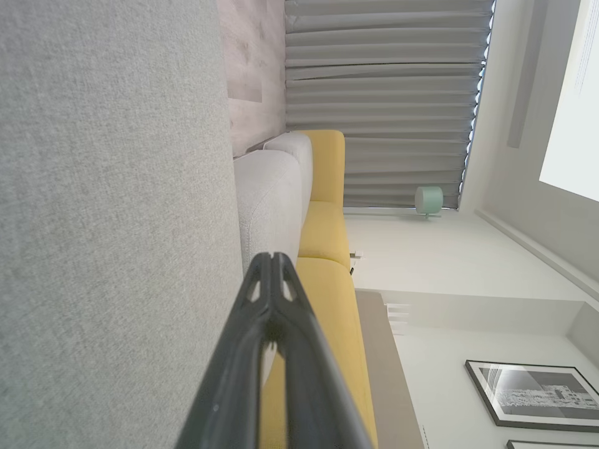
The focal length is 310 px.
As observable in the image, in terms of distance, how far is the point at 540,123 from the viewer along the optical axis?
9.367ft

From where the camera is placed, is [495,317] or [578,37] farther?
[578,37]

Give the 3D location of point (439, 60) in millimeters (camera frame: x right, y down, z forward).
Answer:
(1420, -1671, 3270)

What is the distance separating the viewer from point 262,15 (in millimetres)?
2109

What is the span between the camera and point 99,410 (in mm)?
140

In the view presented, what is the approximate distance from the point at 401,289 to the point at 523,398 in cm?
81.8

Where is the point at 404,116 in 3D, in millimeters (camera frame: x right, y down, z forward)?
(1133, -1177, 3467)

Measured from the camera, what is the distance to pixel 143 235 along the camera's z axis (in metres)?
0.176

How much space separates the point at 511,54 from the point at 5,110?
13.443 ft

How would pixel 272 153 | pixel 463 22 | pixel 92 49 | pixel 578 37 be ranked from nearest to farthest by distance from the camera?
1. pixel 92 49
2. pixel 272 153
3. pixel 578 37
4. pixel 463 22

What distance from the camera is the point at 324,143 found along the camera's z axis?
294.1 cm

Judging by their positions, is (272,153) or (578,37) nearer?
(272,153)

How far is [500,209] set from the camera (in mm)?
3358

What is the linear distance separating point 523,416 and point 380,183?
105.10 inches

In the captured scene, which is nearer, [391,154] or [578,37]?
[578,37]

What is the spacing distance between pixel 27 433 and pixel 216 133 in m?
0.275

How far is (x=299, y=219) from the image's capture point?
1.434 meters

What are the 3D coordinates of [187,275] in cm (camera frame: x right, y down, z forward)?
(-8.9, 4.0, 23.4)

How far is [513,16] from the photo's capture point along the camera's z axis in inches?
120.04

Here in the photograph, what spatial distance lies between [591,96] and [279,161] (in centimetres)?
252.6

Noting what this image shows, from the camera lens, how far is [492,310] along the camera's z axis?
2.035 m

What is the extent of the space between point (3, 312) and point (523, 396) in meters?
2.100

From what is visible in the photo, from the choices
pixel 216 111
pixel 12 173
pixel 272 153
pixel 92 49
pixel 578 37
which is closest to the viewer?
pixel 12 173
